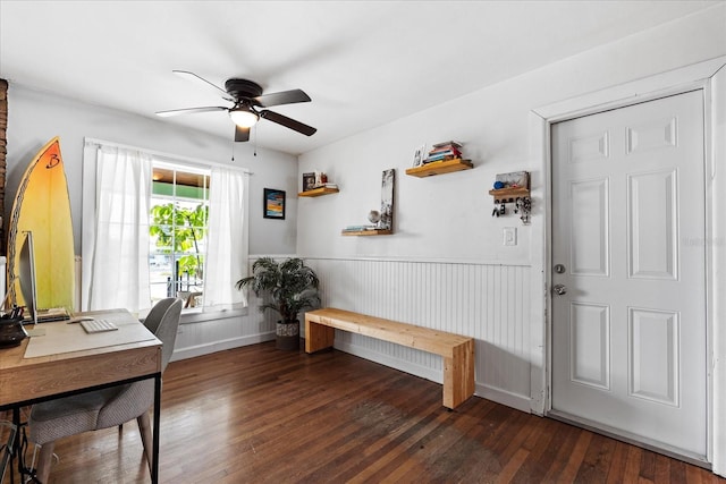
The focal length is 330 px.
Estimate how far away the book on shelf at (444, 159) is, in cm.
282.0
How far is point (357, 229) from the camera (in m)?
3.646
